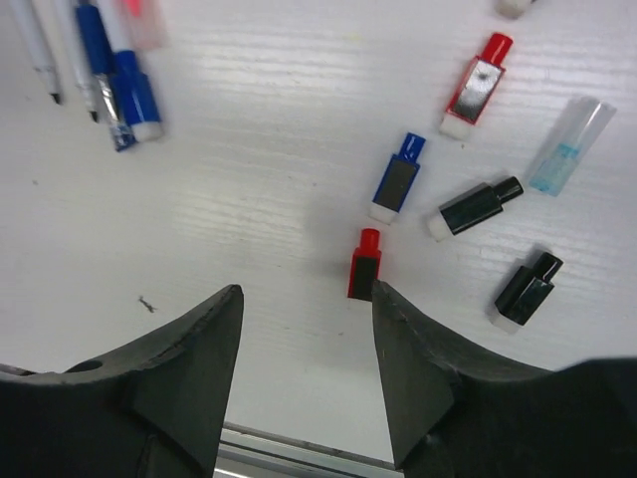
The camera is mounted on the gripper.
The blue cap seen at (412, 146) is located 7.7 centimeters from the end effector's fingertips.
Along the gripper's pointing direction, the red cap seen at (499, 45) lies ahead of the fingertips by 7.3 centimeters.
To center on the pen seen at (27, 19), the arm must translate left.
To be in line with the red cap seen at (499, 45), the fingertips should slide 7.4 centimeters to the right.
